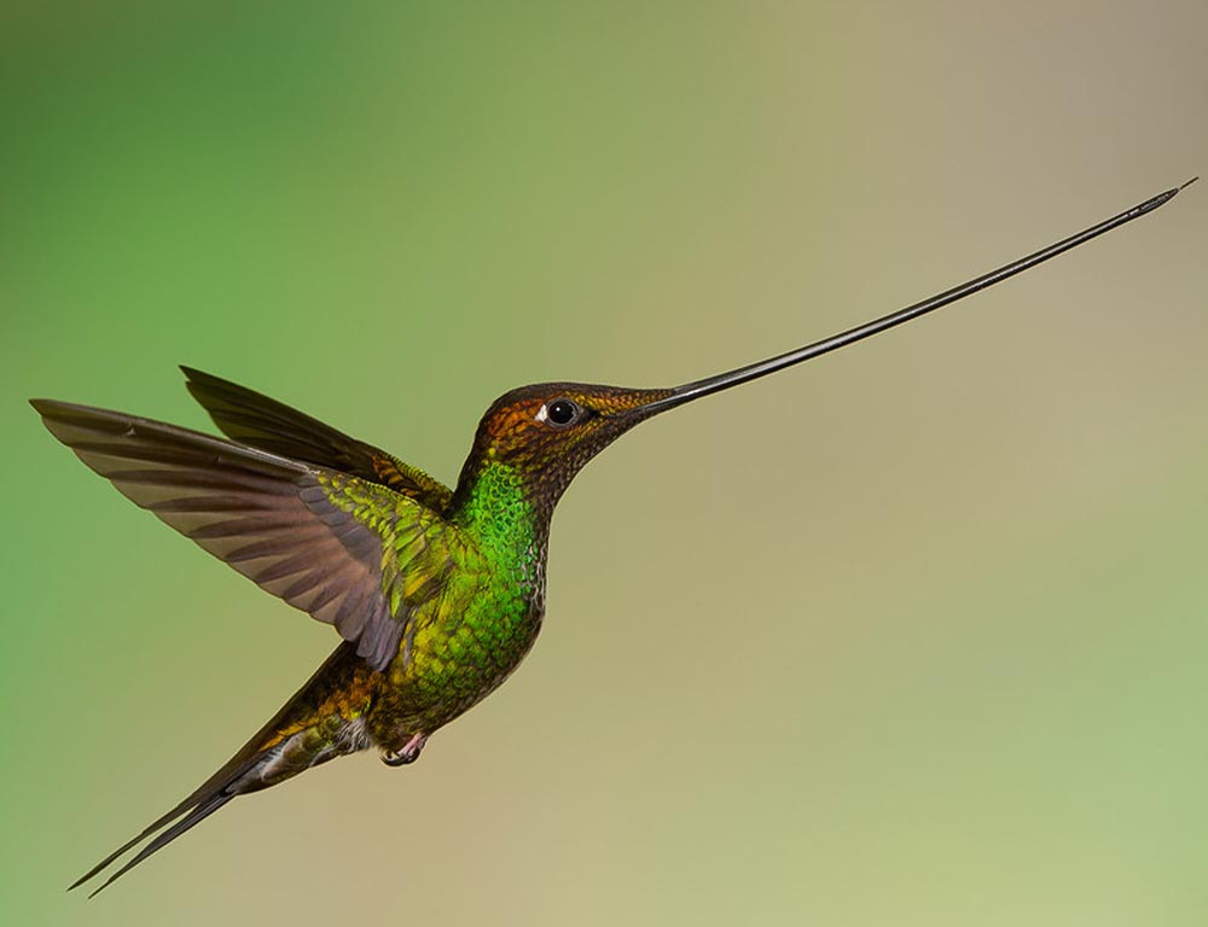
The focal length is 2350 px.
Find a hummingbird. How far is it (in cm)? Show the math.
Location: (394, 541)
Opposite edges: (73, 887), (1180, 186)
Size in pixels = sqrt((1180 - 73)^2 + (887 - 186)^2) = 1310 px
Real size ≈ 20.7 cm
Depth = focal length * real size / size in pixels = 2350 * 20.7 / 1310 = 37.1 cm
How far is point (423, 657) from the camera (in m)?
0.373
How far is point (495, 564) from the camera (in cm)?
37.1
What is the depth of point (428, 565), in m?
0.376
